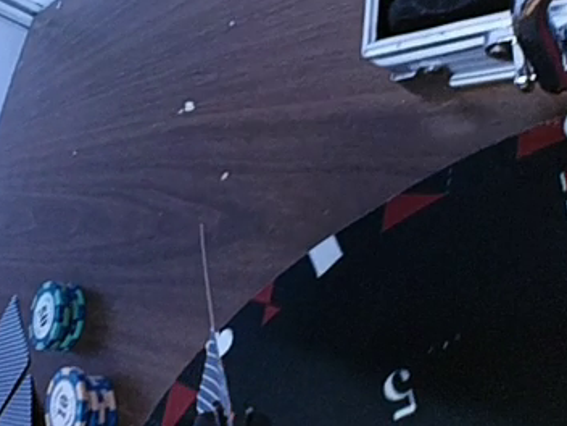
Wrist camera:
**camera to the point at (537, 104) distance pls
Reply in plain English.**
The estimated depth of the point at (537, 104) from the camera is 0.147 metres.

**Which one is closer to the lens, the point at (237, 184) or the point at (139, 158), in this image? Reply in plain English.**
In this photo, of the point at (237, 184) and the point at (139, 158), the one closer to the camera is the point at (237, 184).

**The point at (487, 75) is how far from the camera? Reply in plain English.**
By my estimate, the point at (487, 75) is 0.153 metres from the camera.

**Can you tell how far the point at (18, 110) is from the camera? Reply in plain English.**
By my estimate, the point at (18, 110) is 0.478 metres from the camera.

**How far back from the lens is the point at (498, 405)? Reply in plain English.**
From where the picture was taken, the point at (498, 405) is about 0.132 metres away.

